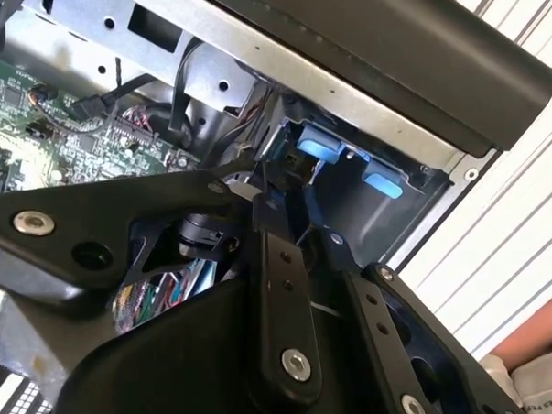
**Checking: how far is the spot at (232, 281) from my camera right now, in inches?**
about 3.4 inches

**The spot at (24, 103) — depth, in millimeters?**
about 265 millimeters

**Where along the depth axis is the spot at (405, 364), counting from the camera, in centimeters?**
about 7.5 centimeters

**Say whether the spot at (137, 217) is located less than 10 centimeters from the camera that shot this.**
yes

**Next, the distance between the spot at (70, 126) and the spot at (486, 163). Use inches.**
about 10.9 inches

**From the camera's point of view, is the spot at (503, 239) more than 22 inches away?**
no

